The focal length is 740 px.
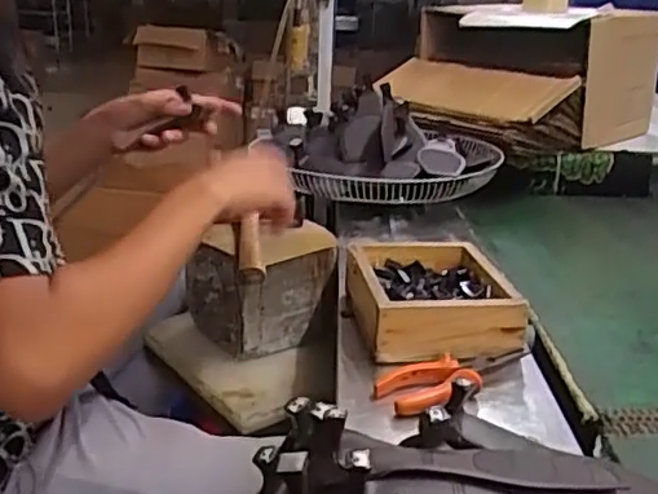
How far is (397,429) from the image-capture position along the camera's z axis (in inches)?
24.22

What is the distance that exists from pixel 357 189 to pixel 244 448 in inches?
20.60

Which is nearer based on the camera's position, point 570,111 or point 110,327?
point 110,327

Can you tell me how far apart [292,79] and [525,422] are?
4.434ft

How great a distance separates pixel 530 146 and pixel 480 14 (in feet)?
1.314

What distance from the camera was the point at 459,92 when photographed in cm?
169.3

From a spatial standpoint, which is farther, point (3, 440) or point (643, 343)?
point (643, 343)

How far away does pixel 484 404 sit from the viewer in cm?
66.4

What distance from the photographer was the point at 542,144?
59.99 inches

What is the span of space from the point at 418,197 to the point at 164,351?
439 mm

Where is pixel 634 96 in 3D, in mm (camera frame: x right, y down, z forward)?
(734, -362, 1762)

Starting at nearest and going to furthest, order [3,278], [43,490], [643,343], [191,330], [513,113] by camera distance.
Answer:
1. [3,278]
2. [43,490]
3. [643,343]
4. [191,330]
5. [513,113]

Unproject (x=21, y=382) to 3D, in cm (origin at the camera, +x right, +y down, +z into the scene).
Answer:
(-21.4, 9.4, 52.3)

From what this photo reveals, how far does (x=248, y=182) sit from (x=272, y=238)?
0.199 m

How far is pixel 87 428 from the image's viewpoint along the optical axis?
28.23 inches

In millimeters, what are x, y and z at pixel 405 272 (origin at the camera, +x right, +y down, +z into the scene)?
(86, 28, 830)

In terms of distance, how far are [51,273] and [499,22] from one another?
139.6cm

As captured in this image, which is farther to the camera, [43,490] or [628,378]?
[628,378]

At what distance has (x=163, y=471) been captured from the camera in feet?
2.203

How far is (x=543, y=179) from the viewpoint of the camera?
1590mm

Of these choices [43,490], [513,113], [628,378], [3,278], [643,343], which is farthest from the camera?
[513,113]

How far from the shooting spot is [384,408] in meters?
0.640

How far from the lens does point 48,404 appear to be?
542mm
